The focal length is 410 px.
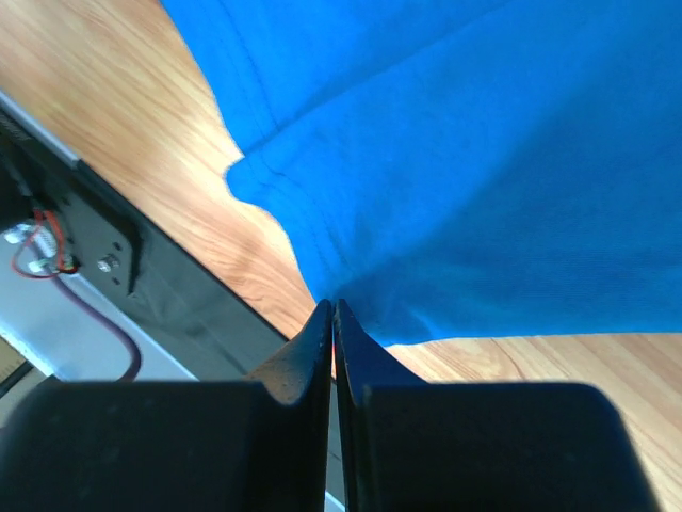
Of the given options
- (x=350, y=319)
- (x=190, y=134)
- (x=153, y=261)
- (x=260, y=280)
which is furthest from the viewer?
(x=153, y=261)

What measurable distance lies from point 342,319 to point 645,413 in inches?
3.97

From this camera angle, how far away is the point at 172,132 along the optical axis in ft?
0.562

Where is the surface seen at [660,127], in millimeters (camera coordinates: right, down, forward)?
(68, -27, 85)

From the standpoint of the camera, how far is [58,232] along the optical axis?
0.868ft

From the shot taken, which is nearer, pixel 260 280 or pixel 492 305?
pixel 492 305

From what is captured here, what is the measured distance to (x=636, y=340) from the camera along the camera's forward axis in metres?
0.117

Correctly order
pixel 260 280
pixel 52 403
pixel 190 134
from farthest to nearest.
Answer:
pixel 260 280, pixel 190 134, pixel 52 403

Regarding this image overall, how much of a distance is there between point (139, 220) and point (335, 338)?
0.524 ft

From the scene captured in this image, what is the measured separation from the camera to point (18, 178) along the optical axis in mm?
228

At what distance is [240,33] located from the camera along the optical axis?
0.403ft

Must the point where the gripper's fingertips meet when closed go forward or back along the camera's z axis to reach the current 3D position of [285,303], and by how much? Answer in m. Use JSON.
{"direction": "forward", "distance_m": 0.049}

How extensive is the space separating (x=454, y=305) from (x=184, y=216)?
0.442 ft

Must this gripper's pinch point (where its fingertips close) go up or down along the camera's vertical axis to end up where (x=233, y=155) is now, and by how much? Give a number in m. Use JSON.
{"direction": "up", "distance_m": 0.059}

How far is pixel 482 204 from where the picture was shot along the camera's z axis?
116 millimetres

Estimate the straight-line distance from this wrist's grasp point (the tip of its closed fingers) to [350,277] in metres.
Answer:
0.014

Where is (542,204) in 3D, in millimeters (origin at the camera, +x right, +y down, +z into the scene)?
(54, -13, 107)

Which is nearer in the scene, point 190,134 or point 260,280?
point 190,134

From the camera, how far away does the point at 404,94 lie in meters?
0.109

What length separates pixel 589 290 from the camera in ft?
0.364

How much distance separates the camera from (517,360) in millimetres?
144

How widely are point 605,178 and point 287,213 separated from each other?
99 millimetres

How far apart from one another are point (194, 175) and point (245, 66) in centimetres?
6.6

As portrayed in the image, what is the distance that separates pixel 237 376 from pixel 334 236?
6.21 inches

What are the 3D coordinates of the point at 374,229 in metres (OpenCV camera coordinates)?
(0.013, -0.008, 0.138)

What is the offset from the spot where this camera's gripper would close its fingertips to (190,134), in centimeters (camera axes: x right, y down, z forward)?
(-5.8, -6.9, 1.7)

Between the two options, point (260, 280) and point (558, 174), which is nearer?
point (558, 174)
